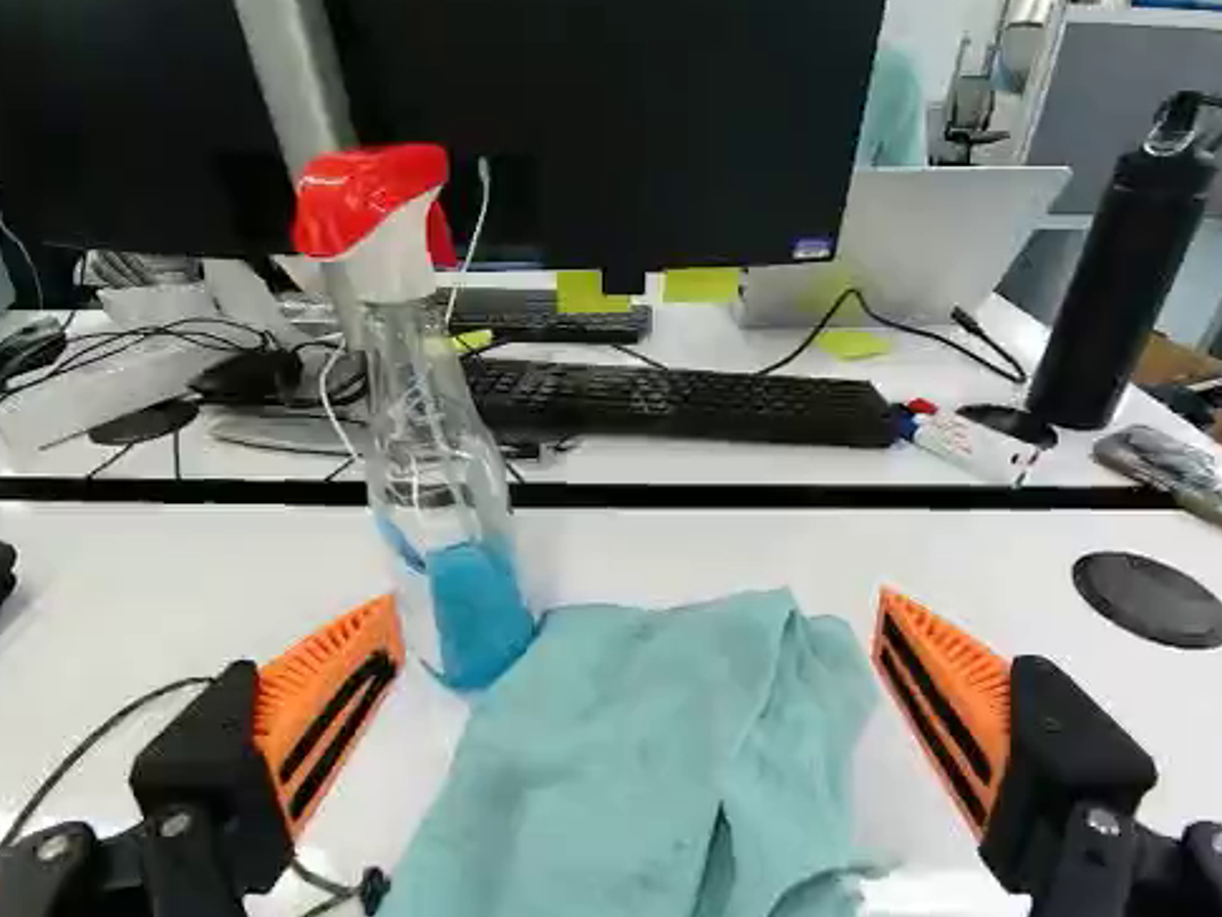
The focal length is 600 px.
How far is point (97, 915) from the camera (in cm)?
10.2
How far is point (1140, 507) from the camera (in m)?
0.50
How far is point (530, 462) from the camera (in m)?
0.53
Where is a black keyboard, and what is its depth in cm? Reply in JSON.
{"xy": [525, 396], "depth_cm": 56.5}
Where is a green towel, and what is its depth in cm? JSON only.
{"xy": [621, 888], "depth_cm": 22.5}
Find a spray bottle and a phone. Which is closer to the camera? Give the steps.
Spray bottle: at (369, 220), depth ≈ 21.7 cm
Phone: at (1208, 484), depth ≈ 48.0 cm
Comparison: 21.7 < 48.0
Answer: spray bottle
